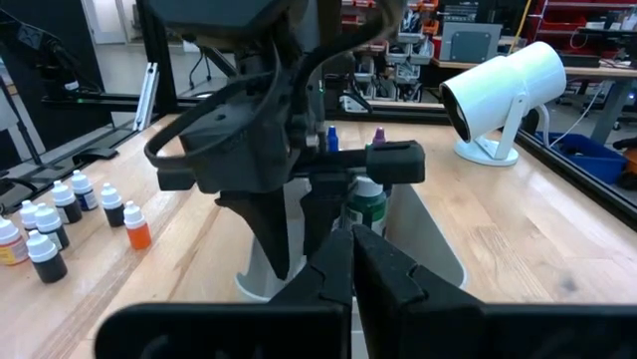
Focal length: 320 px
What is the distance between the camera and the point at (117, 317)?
About 3.6 centimetres
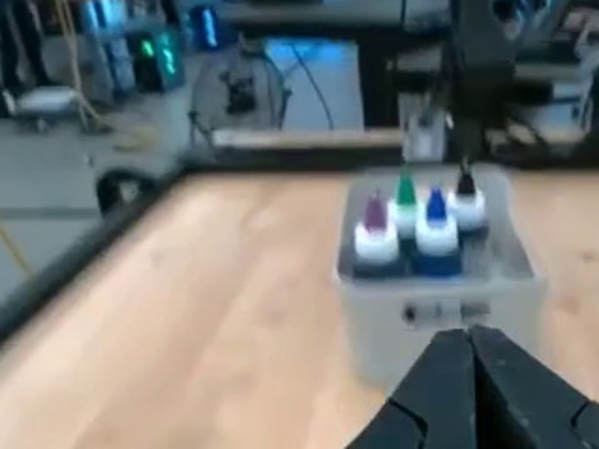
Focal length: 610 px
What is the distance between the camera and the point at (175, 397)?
About 43.3 centimetres
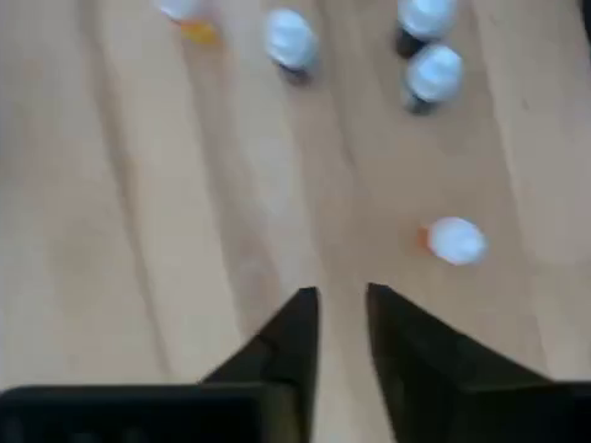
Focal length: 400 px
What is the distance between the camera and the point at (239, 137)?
About 19.7 centimetres
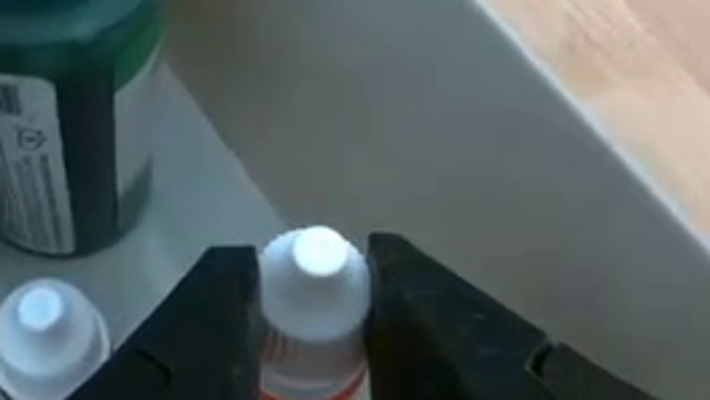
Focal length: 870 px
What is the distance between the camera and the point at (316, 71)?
About 15.2 centimetres
